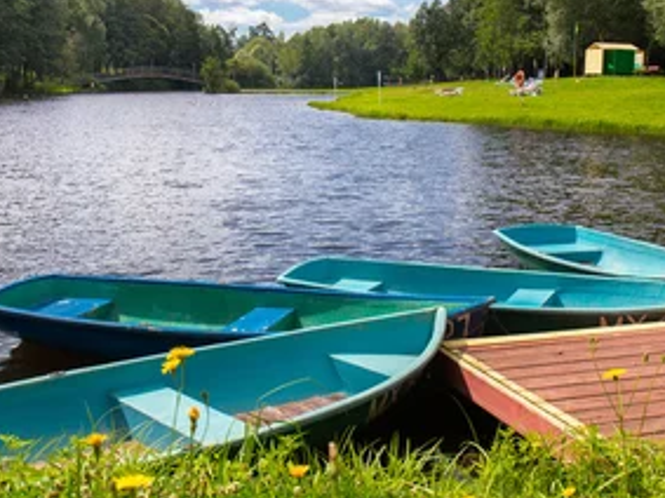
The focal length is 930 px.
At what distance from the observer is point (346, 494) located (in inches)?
180

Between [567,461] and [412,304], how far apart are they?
4.14m

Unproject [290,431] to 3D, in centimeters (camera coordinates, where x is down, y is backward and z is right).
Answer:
(129, -660, -30)

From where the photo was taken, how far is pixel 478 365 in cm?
795

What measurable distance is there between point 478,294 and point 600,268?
8.12ft

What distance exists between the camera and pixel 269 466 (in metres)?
5.04

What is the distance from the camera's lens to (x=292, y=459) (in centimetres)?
610

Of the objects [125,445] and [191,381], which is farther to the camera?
[191,381]

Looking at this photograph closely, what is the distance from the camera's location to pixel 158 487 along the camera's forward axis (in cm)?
455

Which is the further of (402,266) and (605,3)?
(605,3)

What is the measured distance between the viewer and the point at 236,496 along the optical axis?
463 centimetres

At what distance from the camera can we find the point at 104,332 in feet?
31.7

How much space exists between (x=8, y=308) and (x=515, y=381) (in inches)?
224

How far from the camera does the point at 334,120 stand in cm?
6138

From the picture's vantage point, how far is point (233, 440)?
609cm

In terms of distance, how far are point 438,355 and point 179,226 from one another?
12966 mm

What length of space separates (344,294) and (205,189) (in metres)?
17.2

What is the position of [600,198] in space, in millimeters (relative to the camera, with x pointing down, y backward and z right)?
(-1273, -23171, 6767)

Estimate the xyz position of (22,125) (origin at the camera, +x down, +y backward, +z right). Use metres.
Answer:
(-6.80, -52.31, -17.08)

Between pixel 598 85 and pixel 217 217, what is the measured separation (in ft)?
147

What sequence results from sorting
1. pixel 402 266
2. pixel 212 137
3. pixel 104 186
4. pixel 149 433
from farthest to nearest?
pixel 212 137
pixel 104 186
pixel 402 266
pixel 149 433

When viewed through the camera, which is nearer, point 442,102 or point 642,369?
point 642,369

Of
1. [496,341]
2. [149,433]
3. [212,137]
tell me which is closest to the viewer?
[149,433]
